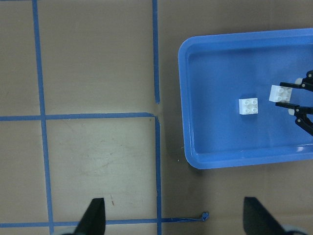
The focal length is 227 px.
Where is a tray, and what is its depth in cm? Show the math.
Position in the image: (220, 73)
Endpoints: (244, 32), (254, 164)
Apparent span = sqrt((254 - 244)**2 + (164 - 32)**2) = 132 px
Real span ~ 26.6 cm
Depth = focal length * real span / apparent span = 227 * 26.6 / 132 = 45.7 cm
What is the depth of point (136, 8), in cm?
46.1
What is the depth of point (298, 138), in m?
0.497
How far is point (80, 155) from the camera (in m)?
0.489
